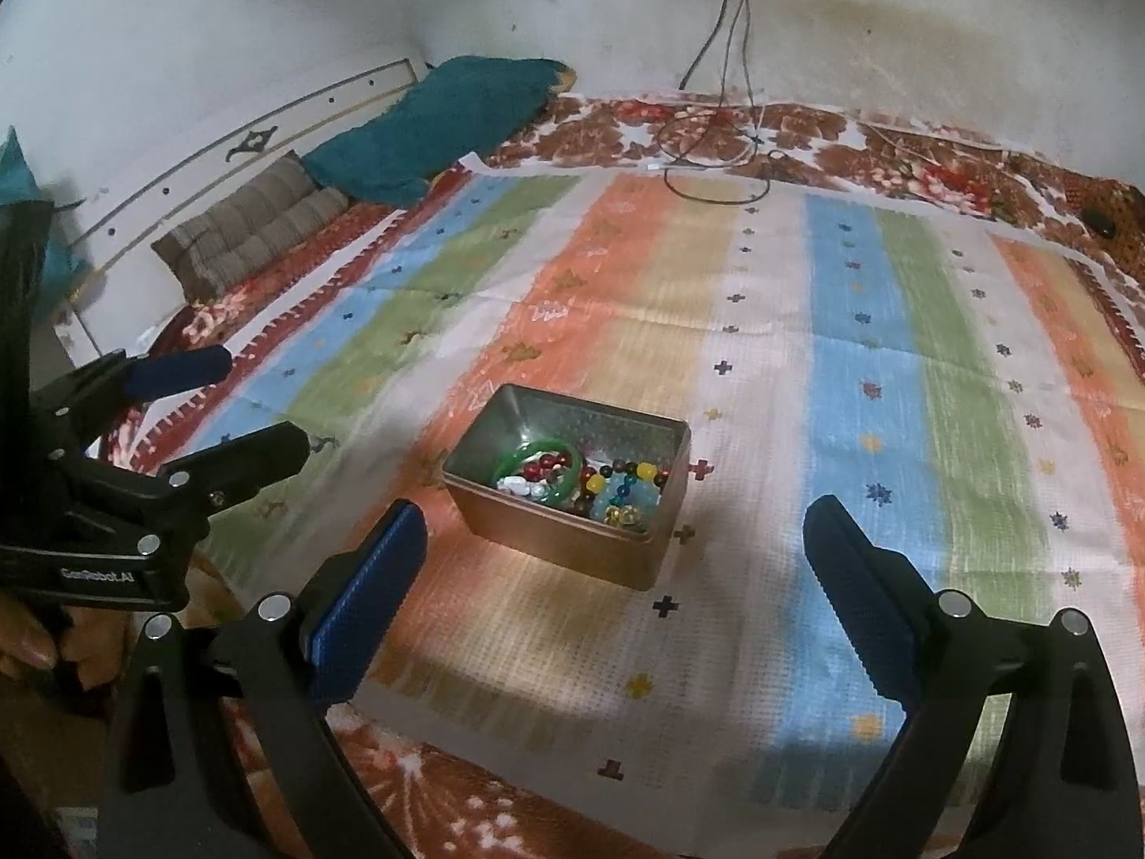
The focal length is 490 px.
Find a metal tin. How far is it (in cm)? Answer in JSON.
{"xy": [521, 416], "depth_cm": 36.3}
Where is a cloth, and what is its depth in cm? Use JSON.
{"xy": [472, 102], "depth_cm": 91.7}
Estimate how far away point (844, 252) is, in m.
0.586
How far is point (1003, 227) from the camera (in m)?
0.652
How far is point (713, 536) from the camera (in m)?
0.315
